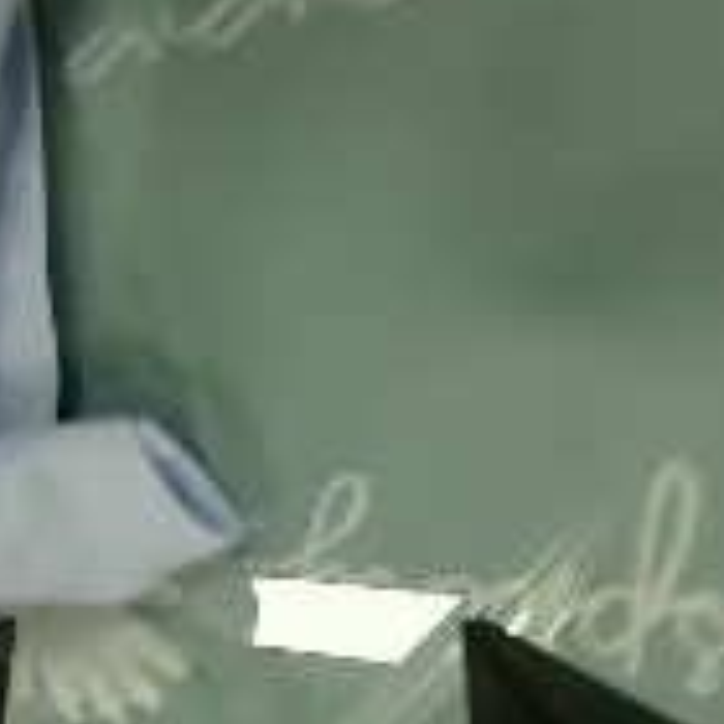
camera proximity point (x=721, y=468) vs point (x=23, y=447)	point (x=721, y=468)
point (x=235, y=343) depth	247 mm
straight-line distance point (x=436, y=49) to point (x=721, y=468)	82 mm
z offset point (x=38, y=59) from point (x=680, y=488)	41 mm
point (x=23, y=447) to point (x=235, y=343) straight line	63 mm
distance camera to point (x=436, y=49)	199 mm
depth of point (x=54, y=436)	268 mm
